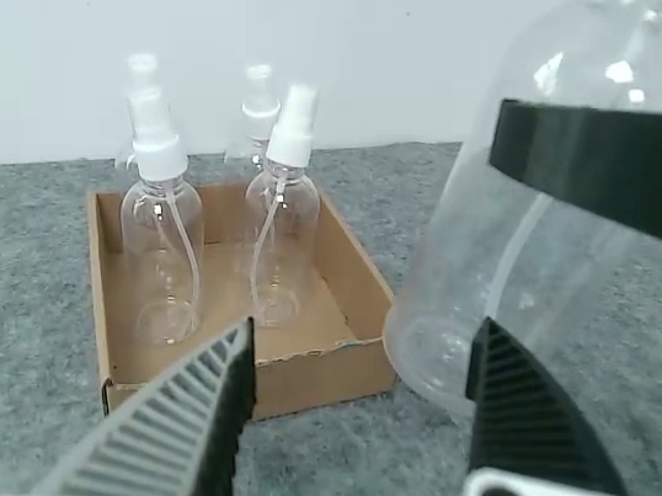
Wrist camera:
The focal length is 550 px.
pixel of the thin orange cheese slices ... no thin orange cheese slices in this image
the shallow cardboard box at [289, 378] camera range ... 12 inches
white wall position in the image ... [352, 14]
